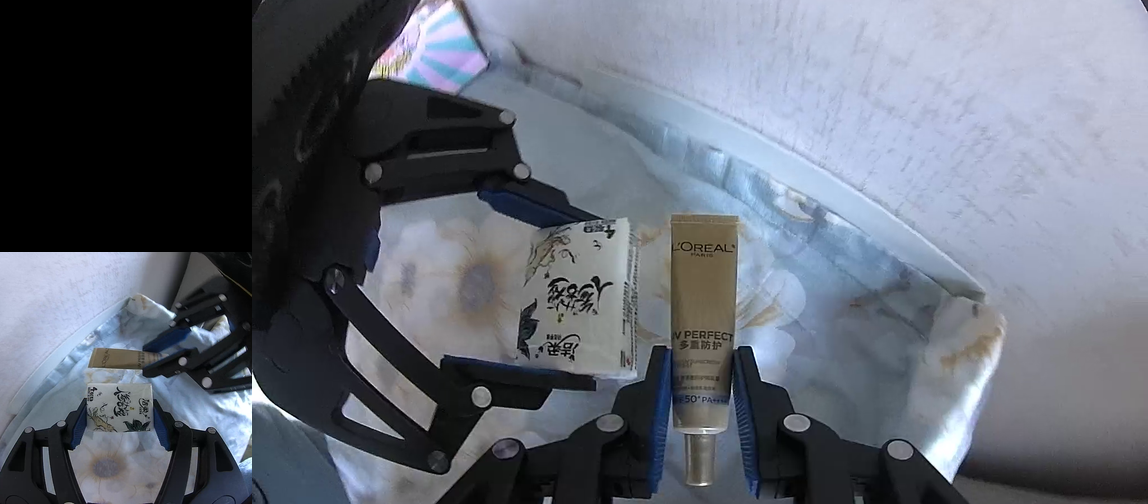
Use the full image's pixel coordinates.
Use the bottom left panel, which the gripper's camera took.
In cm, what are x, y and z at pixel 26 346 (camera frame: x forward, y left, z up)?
(13.5, 15.6, 5.1)

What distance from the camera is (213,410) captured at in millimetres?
151

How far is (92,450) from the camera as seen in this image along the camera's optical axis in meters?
0.127

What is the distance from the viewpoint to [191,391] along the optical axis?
6.52 inches

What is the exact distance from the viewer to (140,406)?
105mm

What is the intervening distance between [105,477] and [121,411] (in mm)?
100

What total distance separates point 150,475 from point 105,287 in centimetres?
31.7

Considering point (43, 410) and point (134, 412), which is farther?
point (43, 410)

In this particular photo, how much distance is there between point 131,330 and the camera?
0.702ft

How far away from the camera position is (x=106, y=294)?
0.194 metres

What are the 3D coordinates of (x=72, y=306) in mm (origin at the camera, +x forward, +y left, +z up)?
(160, 89, 123)

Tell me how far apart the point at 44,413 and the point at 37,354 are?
0.099m

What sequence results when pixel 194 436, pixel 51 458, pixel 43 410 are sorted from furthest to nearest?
pixel 43 410, pixel 194 436, pixel 51 458

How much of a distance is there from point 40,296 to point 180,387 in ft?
0.813

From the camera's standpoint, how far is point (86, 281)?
142 millimetres

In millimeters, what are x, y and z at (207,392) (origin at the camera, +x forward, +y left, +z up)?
(165, -137, -23)

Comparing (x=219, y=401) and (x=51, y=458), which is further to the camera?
(x=219, y=401)

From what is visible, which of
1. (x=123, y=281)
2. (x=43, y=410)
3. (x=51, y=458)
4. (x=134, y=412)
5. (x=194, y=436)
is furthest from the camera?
(x=123, y=281)

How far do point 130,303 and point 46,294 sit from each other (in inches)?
7.07

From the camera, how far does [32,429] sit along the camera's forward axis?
0.201ft

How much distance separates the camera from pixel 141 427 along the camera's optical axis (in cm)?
10.0

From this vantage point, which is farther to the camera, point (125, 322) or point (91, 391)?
point (125, 322)

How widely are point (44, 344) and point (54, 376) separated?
0.194 feet
